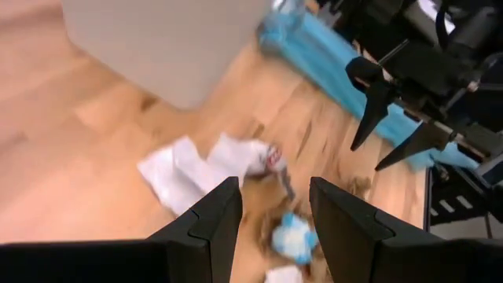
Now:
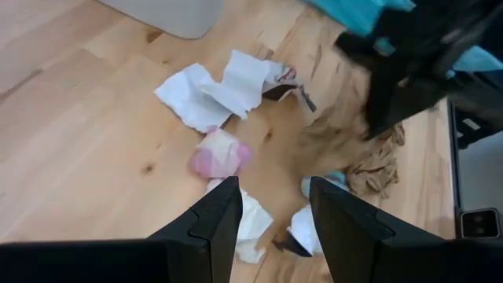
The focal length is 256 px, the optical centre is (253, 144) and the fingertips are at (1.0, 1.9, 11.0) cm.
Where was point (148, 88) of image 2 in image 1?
[131, 161]
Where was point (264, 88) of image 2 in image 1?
[248, 170]
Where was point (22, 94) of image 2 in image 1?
[3, 160]
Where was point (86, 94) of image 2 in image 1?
[66, 165]
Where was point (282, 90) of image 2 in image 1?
[265, 171]
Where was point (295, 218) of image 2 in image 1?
out of view
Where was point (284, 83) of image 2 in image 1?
[268, 165]
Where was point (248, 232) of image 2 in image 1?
out of view
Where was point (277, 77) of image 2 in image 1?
[262, 158]
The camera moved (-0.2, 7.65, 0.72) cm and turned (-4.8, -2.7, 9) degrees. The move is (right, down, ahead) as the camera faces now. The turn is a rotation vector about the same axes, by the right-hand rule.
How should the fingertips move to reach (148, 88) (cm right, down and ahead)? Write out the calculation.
In image 1: (131, 161)
Lens distortion: small
With the camera's turn undone = (131, 161) rotated by (4.8, 2.7, -9) degrees = (148, 157)
Disparity in y = 157 - 88 = 69 px
Pixels from centre = 157 - 144 = 13 px
Depth = (focal length · move down - pixels from centre · move ahead) / disparity = (256 · 7.65 - 13 · 0.72) / 69 = (1958.4 - 9.36) / 69 = 1949.04 / 69 = 28.2 cm
Right of the camera ≈ -11.8 cm
Down from the camera ≈ -6.2 cm
From the fingertips = (right, down, depth) - fingertips = (-11.8, -6.2, 28.2) - (1.0, 1.9, 11.0) = (-12.8, -8.1, 17.2) cm
Between the fingers? no
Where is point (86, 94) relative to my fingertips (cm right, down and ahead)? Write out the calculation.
In image 1: (66, 165)
Lens distortion: small
With the camera's turn undone = (66, 165) rotated by (4.8, 2.7, -9) degrees = (89, 170)
Disparity in y = 170 - 94 = 76 px
Pixels from centre = 170 - 144 = 26 px
Depth = (focal length · move down - pixels from centre · move ahead) / disparity = (256 · 7.65 - 26 · 0.72) / 76 = (1958.4 - 18.72) / 76 = 1939.68 / 76 = 25.5 cm
Right of the camera ≈ -16.8 cm
Down from the camera ≈ -5.0 cm
From the fingertips = (right, down, depth) - fingertips = (-16.8, -5.0, 25.5) - (1.0, 1.9, 11.0) = (-17.8, -6.9, 14.5) cm
Between the fingers? no
